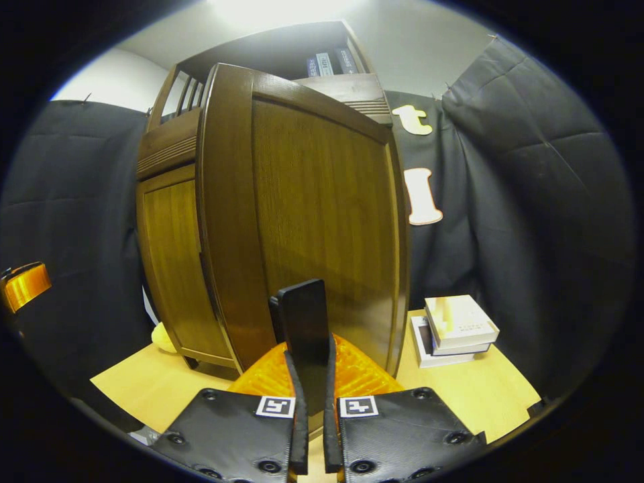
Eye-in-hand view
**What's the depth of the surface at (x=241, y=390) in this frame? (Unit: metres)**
0.068 m or so.

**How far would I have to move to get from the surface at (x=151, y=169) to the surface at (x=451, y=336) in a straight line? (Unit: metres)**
approx 0.842 m

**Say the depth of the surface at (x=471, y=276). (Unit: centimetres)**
Estimated at 89.3 cm.

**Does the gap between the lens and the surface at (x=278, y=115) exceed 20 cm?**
no

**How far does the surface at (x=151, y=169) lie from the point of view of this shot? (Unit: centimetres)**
33.9 cm from the camera.

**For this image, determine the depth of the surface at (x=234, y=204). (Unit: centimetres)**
Roughly 11.5 cm.

